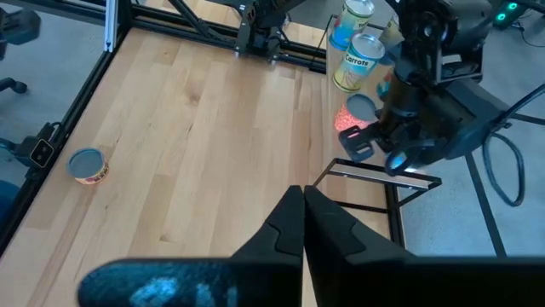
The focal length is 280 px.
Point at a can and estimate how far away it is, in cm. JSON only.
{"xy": [354, 13], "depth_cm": 58.0}
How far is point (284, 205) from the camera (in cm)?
8.2
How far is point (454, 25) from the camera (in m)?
0.274
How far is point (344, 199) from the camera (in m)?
0.631
